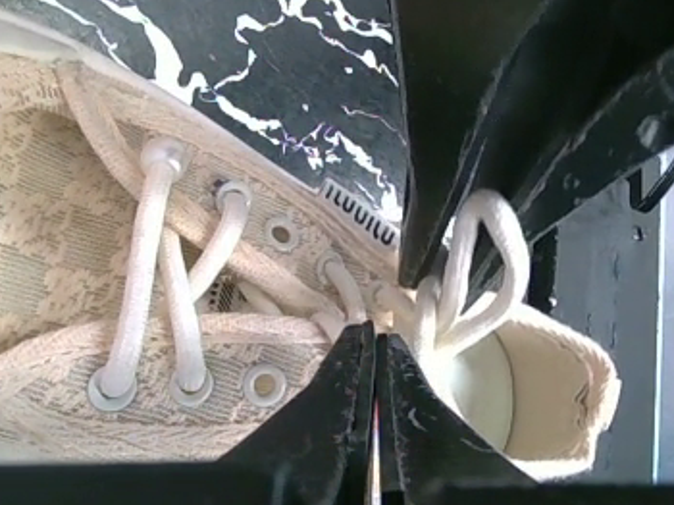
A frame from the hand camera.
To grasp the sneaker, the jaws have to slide left.
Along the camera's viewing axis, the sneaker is 15 centimeters out.
